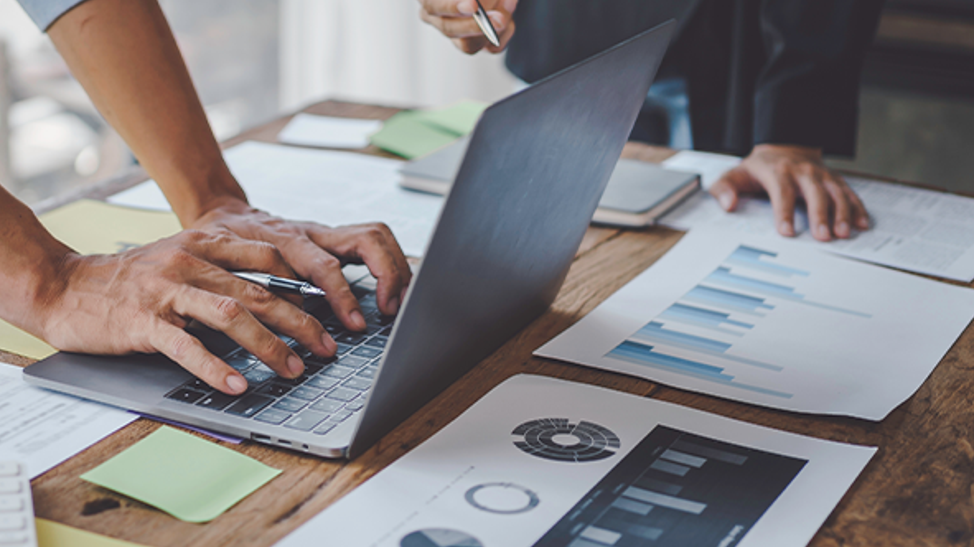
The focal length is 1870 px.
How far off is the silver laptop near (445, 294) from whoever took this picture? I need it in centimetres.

approx. 103.3 centimetres

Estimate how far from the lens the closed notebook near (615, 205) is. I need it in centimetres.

approx. 144.6 centimetres

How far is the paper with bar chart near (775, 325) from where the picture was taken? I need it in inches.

approx. 48.6 inches

